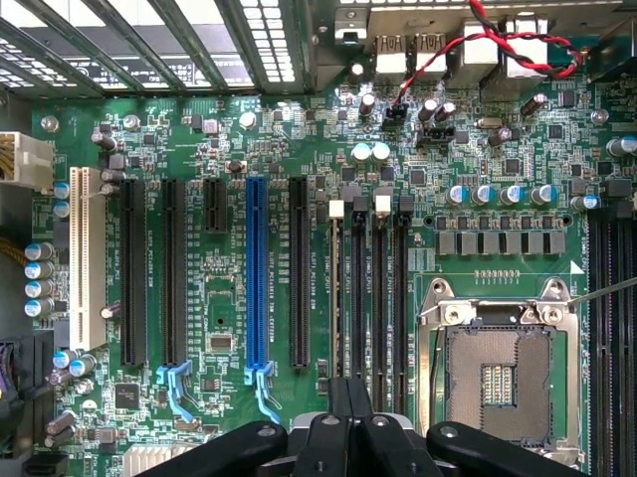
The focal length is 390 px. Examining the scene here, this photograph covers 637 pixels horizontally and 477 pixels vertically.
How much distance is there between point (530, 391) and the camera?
188 millimetres

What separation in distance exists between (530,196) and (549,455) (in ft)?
0.411

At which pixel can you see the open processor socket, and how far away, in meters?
(498, 374), 0.189 meters

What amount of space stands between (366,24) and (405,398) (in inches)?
6.79

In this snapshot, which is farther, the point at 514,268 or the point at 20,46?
the point at 514,268

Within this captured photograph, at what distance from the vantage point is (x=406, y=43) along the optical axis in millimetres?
181

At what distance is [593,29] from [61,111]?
0.256m

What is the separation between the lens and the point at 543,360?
188 millimetres

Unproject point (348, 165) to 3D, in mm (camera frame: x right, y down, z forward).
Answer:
(15, -38, 193)

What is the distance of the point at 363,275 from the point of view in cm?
19.1

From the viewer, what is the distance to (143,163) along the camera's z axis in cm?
19.6

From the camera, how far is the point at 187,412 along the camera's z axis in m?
0.182

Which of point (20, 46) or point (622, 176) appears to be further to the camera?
point (622, 176)

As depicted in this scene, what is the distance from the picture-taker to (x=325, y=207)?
0.193 m

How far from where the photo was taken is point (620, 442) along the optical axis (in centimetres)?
18.5

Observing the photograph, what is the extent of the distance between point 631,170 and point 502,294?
0.087 meters

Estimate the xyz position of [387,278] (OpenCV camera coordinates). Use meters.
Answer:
(0.034, 0.017, 0.191)
